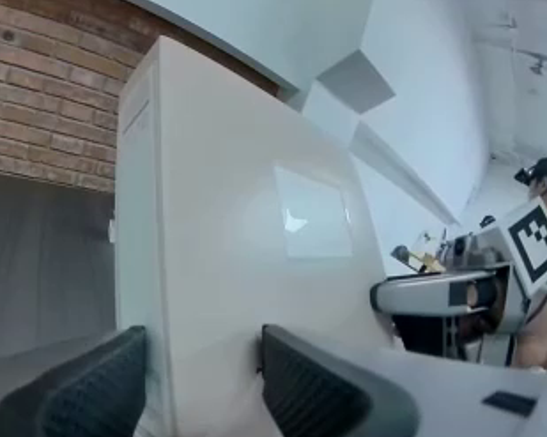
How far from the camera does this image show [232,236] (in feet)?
0.36

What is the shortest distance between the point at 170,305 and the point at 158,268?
0.01m

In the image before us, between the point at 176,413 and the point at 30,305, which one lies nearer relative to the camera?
the point at 176,413

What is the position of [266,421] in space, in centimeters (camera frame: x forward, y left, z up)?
(10.2, -0.1, -8.7)

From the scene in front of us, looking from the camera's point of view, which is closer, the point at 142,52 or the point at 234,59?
the point at 142,52

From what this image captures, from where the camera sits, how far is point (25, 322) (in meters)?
0.28

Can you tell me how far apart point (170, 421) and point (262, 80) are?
3.999ft

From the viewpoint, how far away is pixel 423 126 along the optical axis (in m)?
1.94

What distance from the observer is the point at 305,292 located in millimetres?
135

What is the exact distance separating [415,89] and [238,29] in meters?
1.37

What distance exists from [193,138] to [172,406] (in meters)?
0.10

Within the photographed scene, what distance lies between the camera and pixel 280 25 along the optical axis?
2.918 feet

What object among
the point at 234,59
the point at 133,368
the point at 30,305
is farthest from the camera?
the point at 234,59

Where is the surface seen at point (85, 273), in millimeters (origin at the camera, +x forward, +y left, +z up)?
(462, 383, -125)

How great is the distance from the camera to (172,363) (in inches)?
3.21

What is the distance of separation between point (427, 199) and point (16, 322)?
3530mm

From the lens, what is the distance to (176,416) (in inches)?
3.06

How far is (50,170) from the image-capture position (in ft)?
2.27

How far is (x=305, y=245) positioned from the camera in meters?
0.14

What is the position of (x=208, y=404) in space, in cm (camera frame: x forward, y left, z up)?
(8.7, 2.0, -6.9)

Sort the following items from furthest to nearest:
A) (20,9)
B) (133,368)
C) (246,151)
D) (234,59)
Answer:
(234,59) > (20,9) > (246,151) > (133,368)

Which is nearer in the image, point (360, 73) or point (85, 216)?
point (85, 216)

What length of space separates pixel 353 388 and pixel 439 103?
8.305ft
